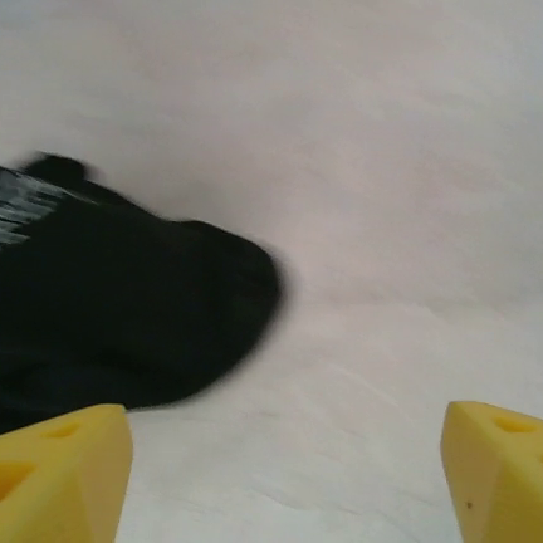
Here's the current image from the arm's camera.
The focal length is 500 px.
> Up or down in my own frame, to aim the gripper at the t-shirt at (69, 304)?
Move down.
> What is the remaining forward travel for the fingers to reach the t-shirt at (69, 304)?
Approx. 13.3 cm.
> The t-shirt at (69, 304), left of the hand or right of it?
From what I can see, left.
